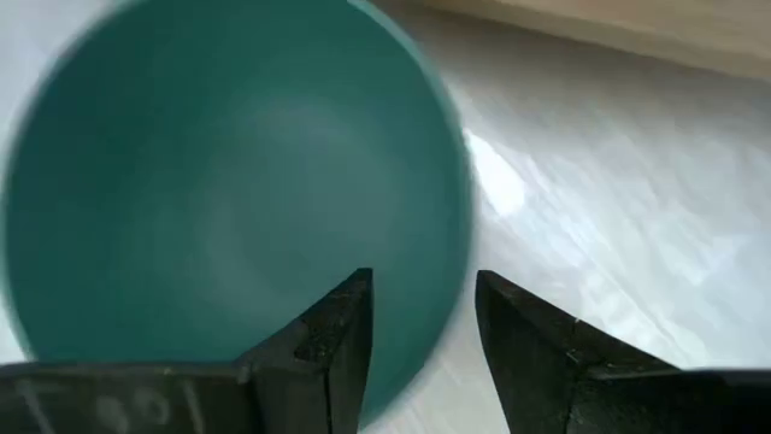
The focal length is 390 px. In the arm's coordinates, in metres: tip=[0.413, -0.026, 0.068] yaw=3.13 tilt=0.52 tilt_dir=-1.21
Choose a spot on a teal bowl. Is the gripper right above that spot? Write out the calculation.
Teal bowl: pixel (217, 206)
Spot straight below the gripper: (440, 277)
Offset right in the image ≈ -0.098 m
Offset up in the image ≈ 0.031 m
Image right, in the arm's axes = (cos(yaw), sin(yaw)) = (cos(3.13), sin(3.13)) = (-1.000, 0.012)
Image up, in the arm's axes = (-sin(yaw), cos(yaw)) = (-0.012, -1.000)
Move = offset right × image right + offset up × image up = -0.098 × (-1.000, 0.012) + 0.031 × (-0.012, -1.000) = (0.098, -0.032) m
New position = tip + move = (0.413, -0.026) + (0.098, -0.032) = (0.511, -0.058) m
Length of the move = √(0.098² + (-0.032)²) = 0.103 m
Lined up (within 0.02 m)? 0.103 ≥ 0.02, so no
